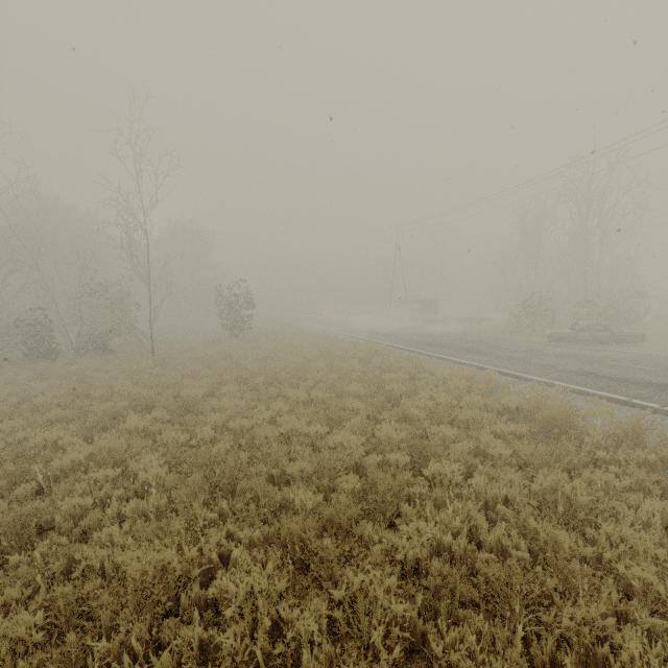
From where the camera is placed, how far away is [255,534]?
4367 mm

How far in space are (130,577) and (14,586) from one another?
1497 millimetres

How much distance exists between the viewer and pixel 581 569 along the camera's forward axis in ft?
11.9

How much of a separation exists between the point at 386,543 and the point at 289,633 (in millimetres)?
1481

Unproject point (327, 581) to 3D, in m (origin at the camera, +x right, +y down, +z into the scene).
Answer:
(-0.08, 2.78, 3.75)

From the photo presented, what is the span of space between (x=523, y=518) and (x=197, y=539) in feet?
14.4

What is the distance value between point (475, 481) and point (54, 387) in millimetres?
13823

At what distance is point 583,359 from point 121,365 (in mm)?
19874

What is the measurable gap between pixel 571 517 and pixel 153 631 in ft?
16.9

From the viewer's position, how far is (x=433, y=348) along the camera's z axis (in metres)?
18.0

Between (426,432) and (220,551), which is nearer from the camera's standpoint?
(220,551)

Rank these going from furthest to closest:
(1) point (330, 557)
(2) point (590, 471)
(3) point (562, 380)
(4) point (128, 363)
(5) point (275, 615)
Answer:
(4) point (128, 363)
(3) point (562, 380)
(2) point (590, 471)
(1) point (330, 557)
(5) point (275, 615)

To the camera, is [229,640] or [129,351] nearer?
[229,640]

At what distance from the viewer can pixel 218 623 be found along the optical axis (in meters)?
3.33

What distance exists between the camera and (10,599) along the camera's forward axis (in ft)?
11.6

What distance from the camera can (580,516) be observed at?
435 cm

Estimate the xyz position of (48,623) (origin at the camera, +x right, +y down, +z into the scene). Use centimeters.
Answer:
(-304, 309, 356)

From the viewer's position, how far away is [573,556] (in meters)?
3.89

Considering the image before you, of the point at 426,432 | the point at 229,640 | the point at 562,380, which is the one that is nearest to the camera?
the point at 229,640

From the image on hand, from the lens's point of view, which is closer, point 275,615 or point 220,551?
point 275,615

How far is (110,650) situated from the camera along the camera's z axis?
3.04 metres

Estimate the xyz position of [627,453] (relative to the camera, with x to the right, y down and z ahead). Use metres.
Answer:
(4.98, 2.03, 5.66)

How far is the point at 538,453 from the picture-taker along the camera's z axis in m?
5.78
